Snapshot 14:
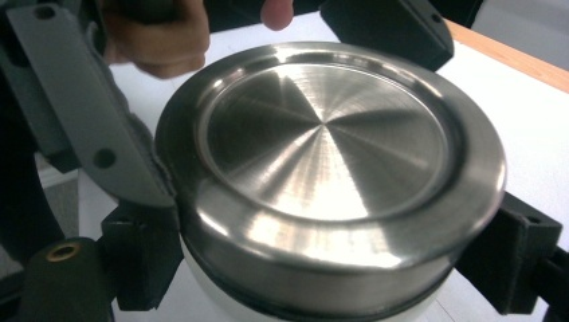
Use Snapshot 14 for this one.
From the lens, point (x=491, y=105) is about 32.3 cm away.
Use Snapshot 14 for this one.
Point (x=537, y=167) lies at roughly 25.6 cm from the camera.
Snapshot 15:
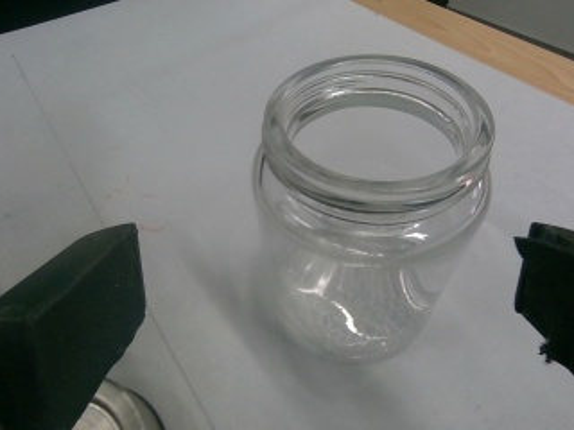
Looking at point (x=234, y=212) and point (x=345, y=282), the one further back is point (x=234, y=212).
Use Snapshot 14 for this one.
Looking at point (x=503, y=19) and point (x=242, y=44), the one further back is point (x=503, y=19).
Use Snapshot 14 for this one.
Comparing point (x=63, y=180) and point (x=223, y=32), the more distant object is point (x=63, y=180).
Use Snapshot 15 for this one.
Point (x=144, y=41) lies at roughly 34.9 cm from the camera.
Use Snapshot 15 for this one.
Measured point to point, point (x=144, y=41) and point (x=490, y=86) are 29.3 cm apart.
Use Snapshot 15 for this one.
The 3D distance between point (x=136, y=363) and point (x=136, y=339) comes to 1.1 cm.
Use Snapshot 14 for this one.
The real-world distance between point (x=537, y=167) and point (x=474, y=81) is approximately 14.5 cm.
